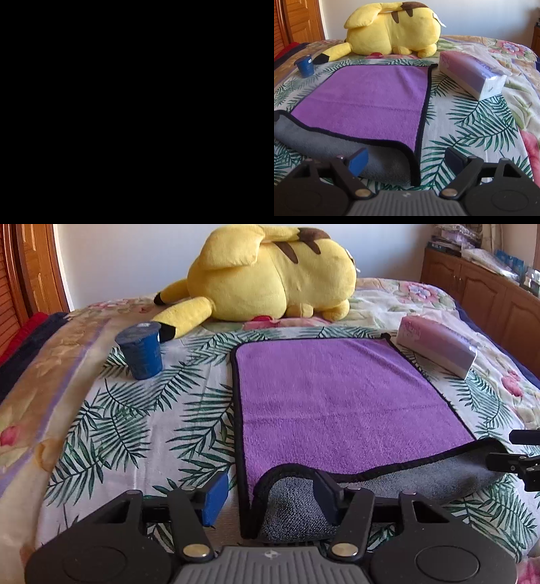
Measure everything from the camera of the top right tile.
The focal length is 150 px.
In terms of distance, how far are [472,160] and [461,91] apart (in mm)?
227

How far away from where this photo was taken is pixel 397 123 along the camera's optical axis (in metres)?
0.218

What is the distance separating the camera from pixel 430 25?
0.437 m

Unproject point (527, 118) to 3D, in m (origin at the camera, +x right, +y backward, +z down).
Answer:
(0.266, -0.244, 0.019)

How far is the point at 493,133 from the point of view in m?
0.200

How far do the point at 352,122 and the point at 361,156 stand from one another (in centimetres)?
12.6

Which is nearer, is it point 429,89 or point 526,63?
point 429,89

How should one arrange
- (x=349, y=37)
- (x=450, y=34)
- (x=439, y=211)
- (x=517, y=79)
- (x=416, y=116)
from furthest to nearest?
(x=450, y=34), (x=349, y=37), (x=517, y=79), (x=416, y=116), (x=439, y=211)

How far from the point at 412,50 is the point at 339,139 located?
1.408 ft

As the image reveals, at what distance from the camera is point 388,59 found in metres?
0.434

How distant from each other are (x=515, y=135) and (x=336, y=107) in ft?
1.052

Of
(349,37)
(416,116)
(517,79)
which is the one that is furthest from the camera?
(349,37)

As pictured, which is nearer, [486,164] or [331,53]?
[486,164]

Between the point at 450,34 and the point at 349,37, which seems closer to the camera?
the point at 349,37

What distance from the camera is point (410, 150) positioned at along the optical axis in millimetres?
148

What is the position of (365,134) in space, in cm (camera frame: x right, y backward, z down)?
(-6.0, -20.2, 3.7)

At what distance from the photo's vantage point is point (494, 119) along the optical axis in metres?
0.223

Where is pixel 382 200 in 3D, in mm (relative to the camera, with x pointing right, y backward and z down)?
(-10, -50, 36)

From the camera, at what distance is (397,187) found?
0.475ft

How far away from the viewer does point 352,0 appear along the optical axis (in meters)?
1.188

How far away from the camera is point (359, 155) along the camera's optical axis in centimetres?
10.6

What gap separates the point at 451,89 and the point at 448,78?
0.150 ft

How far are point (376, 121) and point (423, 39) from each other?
1.201 ft
